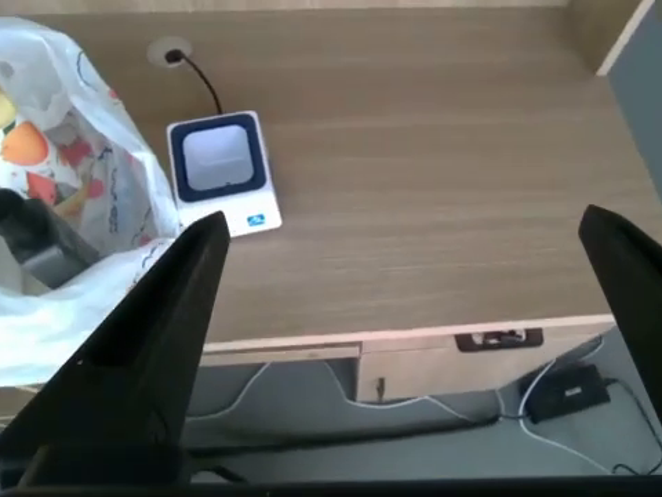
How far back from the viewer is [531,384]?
1.128 m

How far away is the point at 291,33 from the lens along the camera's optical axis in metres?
0.647

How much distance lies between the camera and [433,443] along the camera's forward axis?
42.94 inches

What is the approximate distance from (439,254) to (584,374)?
0.904 metres

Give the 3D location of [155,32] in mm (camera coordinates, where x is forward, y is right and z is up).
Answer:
(649, -245, 304)

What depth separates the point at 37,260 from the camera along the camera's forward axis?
0.385 m

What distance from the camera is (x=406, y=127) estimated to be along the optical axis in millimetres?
566

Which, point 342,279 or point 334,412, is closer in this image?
point 342,279

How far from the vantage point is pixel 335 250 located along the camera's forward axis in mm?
491

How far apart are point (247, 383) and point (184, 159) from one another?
736 mm

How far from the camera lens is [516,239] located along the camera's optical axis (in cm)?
48.2

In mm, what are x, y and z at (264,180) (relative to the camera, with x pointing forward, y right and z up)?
(458, -65, 69)

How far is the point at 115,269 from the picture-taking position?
0.432m

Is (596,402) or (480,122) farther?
(596,402)

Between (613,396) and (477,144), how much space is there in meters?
0.955

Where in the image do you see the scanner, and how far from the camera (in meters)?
(219, 166), 0.466 meters

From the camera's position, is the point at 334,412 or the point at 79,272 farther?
the point at 334,412

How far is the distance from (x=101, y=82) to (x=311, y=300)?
0.311m
